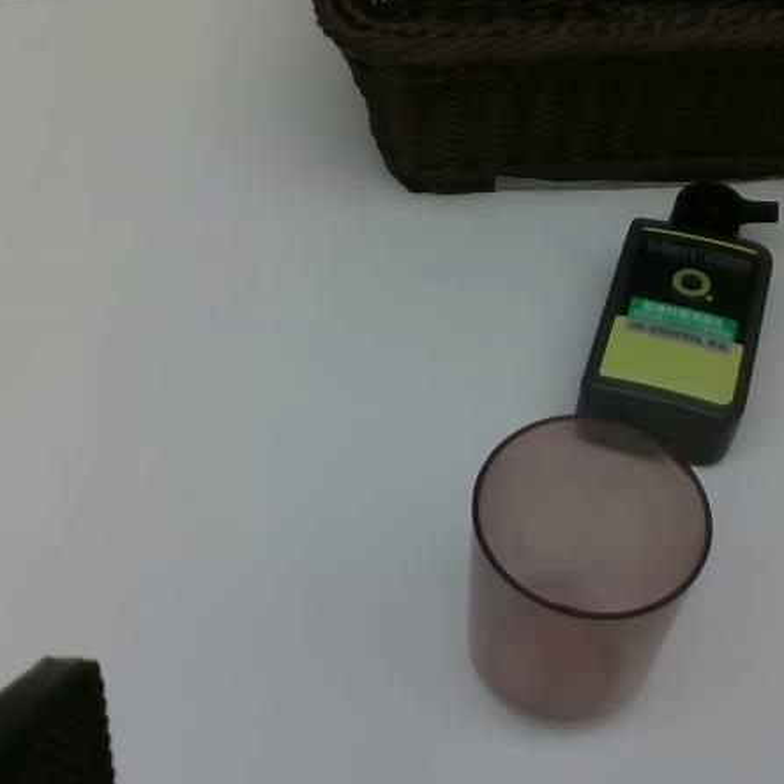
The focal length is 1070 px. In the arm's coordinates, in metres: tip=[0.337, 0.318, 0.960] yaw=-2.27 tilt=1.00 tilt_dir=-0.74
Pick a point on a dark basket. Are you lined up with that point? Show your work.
Dark basket: at (486, 87)
Spot straight below the gripper: below the image
Error right in the image ≈ 0.033 m
Error up in the image ≈ 0.346 m
Image right, in the arm's axes = (cos(yaw), sin(yaw)) = (cos(-2.27), sin(-2.27)) = (-0.644, -0.765)
Image up, in the arm's axes = (-sin(yaw), cos(yaw)) = (0.765, -0.644)
Move = error right · image right + error up · image up = 0.033 · (-0.644, -0.765) + 0.346 · (0.765, -0.644) = (0.243, -0.248) m
Target = tip + move = (0.337, 0.318) + (0.243, -0.248) = (0.580, 0.070) m
Length of the move = √(0.243² + (-0.248)²) = 0.347 m
Lined up (within 0.02 m)? 0.347 ≥ 0.02, so no
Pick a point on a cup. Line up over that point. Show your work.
Cup: at (592, 523)
Spot straight below the gripper: below the image
Error right in the image ≈ 0.063 m
Error up in the image ≈ 0.132 m
Image right, in the arm's axes = (cos(yaw), sin(yaw)) = (cos(-2.27), sin(-2.27)) = (-0.644, -0.765)
Image up, in the arm's axes = (-sin(yaw), cos(yaw)) = (0.765, -0.644)
Move = error right · image right + error up · image up = 0.063 · (-0.644, -0.765) + 0.132 · (0.765, -0.644) = (0.060, -0.133) m
Target = tip + move = (0.337, 0.318) + (0.060, -0.133) = (0.397, 0.185) m
Length of the move = √(0.060² + (-0.133)²) = 0.146 m
Lined up to begin with (within 0.02 m)? 0.146 ≥ 0.02, so no
